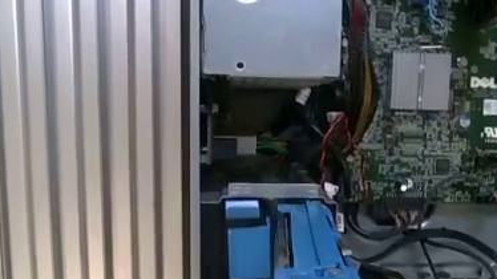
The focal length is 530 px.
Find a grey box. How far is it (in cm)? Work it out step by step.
Pixel: (420, 75)
Edges: (391, 81), (449, 81)
Size in pixels = 449 − 391 = 58 px
True size ≈ 4.4 cm
Distance = focal length × true size / size in pixels = 530 × 4.4 / 58 = 40.2 cm
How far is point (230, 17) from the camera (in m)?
0.233
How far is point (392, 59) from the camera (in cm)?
37.4
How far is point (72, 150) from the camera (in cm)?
40.3
